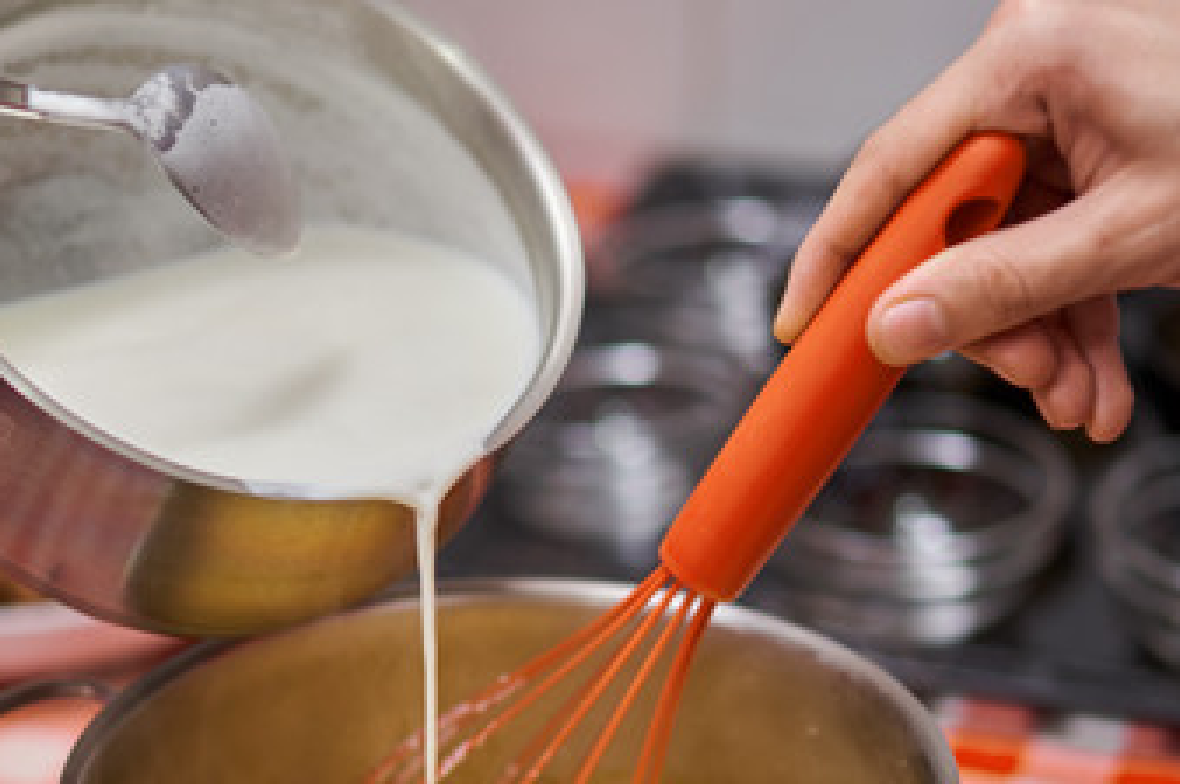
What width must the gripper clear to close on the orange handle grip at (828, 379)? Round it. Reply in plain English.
To grasp the orange handle grip at (828, 379), the gripper must open about 0.02 m.

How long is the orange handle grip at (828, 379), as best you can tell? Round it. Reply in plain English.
Lengthwise, the orange handle grip at (828, 379) comes in at around 0.12 m.

